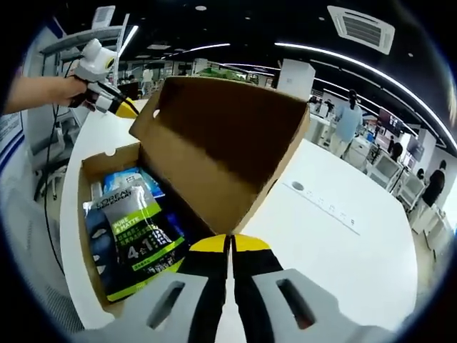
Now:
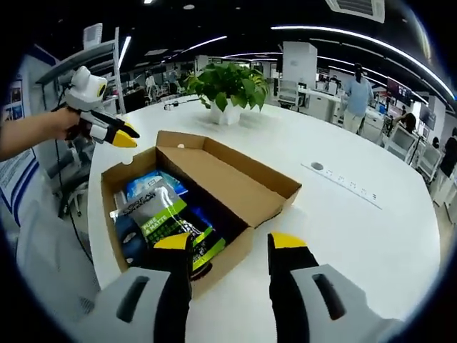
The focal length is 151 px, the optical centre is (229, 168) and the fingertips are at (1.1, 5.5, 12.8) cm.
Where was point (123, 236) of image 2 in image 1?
[92, 230]
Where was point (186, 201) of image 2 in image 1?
[160, 205]
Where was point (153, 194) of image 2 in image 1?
[129, 192]
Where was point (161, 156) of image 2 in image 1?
[143, 154]
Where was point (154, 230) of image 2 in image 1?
[124, 231]
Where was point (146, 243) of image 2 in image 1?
[114, 242]
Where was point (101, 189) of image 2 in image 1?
[79, 177]
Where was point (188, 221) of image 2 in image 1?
[159, 227]
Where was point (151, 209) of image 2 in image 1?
[124, 208]
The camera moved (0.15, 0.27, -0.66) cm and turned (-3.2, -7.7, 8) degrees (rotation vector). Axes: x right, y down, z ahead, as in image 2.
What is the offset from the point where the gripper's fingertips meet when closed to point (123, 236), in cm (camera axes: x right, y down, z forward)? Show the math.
Same point in image 1: (92, 230)
Lens distortion: too large to triangulate
Depth by eye ~ 15.9 cm
Right of the camera ~ -15.0 cm
Down from the camera ~ 9.5 cm
Offset = (right, down, depth) - fingertips = (-15.0, 9.5, 15.9) - (1.1, 5.5, 12.8) = (-16.1, 4.0, 3.1) cm
Between the fingers? no
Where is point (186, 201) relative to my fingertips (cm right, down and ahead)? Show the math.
Same point in image 1: (160, 205)
Lens distortion: small
Without the rotation = (160, 205) rotated by (3.2, 7.7, -8) degrees = (189, 202)
Disparity in x = 189 - 186 = 3 px, too small to triangulate
Depth by eye ~ 21.6 cm
Right of the camera ~ -6.5 cm
Down from the camera ~ 4.8 cm
Offset = (right, down, depth) - fingertips = (-6.5, 4.8, 21.6) - (1.1, 5.5, 12.8) = (-7.6, -0.7, 8.8) cm
Between the fingers? no
